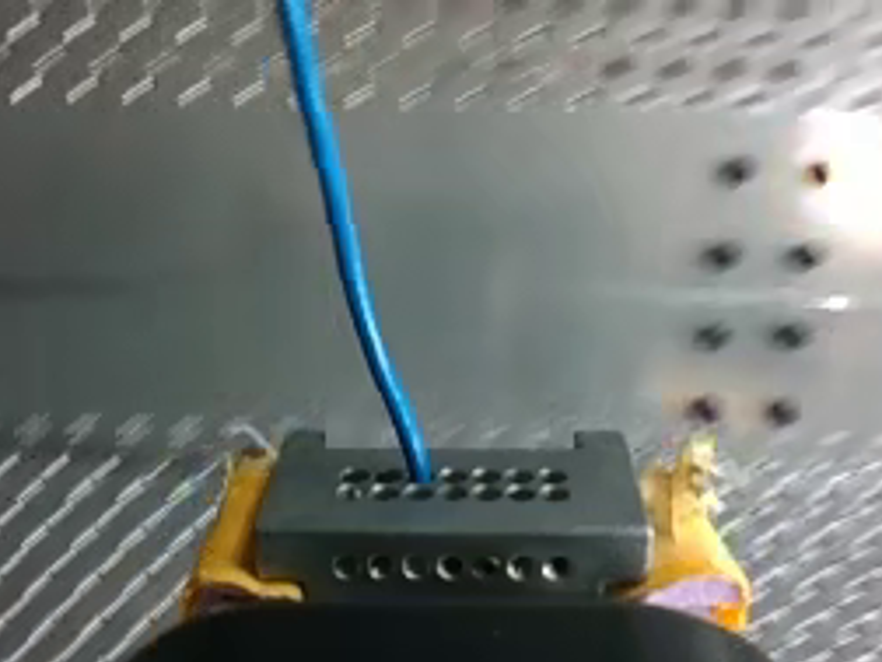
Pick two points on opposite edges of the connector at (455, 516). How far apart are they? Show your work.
Physical size ≈ 4.3 cm
Edge pixels: (257, 516), (645, 516)
Size in the image = 645 - 257 = 388 px
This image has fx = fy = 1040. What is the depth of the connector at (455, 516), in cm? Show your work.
Depth = focal length · physical size / size in the image = 1040 · 4.3 / 388 = 11.5 cm
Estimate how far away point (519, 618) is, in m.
0.086
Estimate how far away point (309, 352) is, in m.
0.409
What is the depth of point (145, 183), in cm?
38.9
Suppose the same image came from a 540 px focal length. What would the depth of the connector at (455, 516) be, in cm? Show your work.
Depth = focal length · physical size / size in the image = 540 · 4.3 / 388 = 6.0 cm
